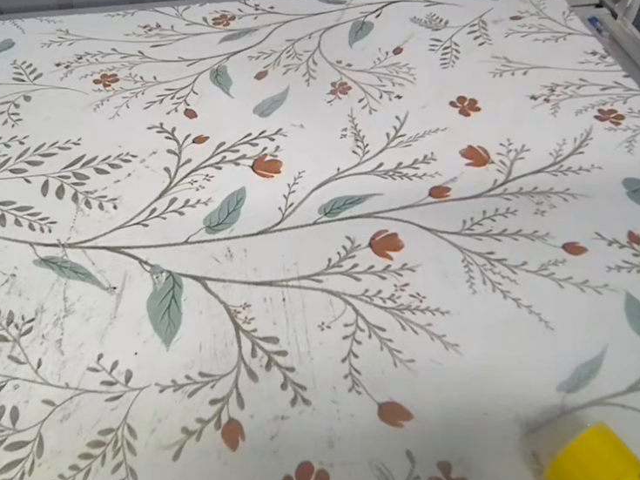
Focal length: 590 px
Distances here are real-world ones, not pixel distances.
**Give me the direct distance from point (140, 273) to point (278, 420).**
3.5 inches

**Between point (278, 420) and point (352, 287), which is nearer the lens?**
point (278, 420)

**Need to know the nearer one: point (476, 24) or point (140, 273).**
point (140, 273)

